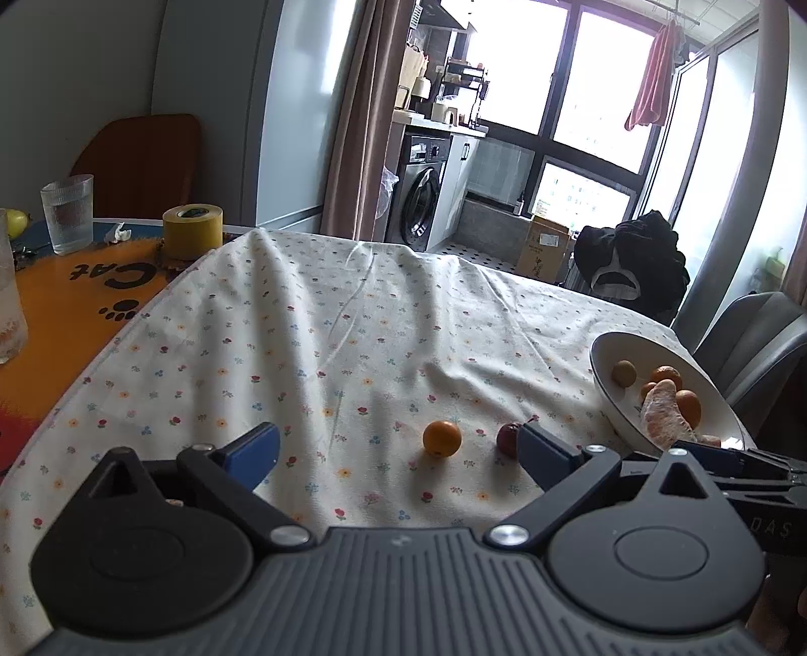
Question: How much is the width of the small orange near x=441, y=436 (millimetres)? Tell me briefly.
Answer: The small orange near x=441, y=436 measures 24 mm across.

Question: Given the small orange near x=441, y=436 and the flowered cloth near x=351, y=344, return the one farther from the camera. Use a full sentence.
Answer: Ranking the small orange near x=441, y=436 and the flowered cloth near x=351, y=344 by depth, the farther comes out as the flowered cloth.

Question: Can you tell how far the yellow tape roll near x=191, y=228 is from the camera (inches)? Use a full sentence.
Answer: The yellow tape roll near x=191, y=228 appears at a camera distance of 14.8 in.

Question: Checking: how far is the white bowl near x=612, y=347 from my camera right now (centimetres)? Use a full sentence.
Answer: In camera coordinates, the white bowl near x=612, y=347 has a depth of 35.2 cm.

